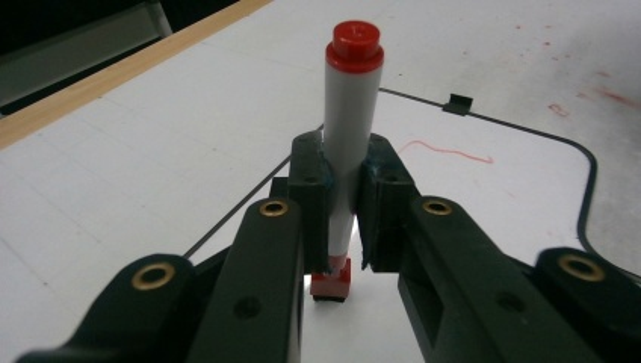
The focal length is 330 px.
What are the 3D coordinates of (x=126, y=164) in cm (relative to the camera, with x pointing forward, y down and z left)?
(22.9, -1.3, 13.7)

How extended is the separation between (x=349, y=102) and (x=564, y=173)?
17.0 centimetres

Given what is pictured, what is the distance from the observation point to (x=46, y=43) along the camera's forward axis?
1219 mm

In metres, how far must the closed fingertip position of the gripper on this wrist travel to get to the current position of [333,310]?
0.071

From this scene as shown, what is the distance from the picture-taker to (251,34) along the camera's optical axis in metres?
0.365

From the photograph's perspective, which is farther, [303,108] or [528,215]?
[303,108]

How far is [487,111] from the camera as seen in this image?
0.234 m

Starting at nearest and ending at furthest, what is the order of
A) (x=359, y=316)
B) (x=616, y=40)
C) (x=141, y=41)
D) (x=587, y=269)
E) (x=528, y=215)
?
1. (x=587, y=269)
2. (x=359, y=316)
3. (x=528, y=215)
4. (x=616, y=40)
5. (x=141, y=41)

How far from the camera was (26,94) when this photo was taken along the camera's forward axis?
1.234 metres

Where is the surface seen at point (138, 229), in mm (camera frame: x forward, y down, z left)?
(188, 27, 105)

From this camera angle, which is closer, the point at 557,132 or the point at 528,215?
the point at 528,215

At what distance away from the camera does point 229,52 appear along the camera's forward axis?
33.8 cm

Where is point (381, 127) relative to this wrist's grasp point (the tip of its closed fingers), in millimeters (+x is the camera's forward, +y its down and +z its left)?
(119, -33, -37)

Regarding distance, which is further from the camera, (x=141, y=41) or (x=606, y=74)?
(x=141, y=41)

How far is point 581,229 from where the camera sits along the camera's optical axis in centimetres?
16.1

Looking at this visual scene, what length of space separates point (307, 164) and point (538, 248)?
12.9cm

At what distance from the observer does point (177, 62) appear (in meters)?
0.332

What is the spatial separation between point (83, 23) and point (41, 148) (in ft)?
4.613

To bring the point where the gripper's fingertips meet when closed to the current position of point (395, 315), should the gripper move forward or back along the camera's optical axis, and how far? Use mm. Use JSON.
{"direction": "forward", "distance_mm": 32}

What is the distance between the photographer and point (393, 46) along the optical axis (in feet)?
1.035

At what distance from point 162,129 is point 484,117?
0.777 ft

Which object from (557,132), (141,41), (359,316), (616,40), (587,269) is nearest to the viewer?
(587,269)

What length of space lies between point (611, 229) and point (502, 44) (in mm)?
204

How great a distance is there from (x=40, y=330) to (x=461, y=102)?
277 mm

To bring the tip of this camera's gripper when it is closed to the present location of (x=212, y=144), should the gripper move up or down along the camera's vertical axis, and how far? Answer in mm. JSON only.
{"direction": "up", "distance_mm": 22}

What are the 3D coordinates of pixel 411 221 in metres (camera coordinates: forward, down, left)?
(0.077, 0.009, -0.021)

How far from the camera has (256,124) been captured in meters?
0.248
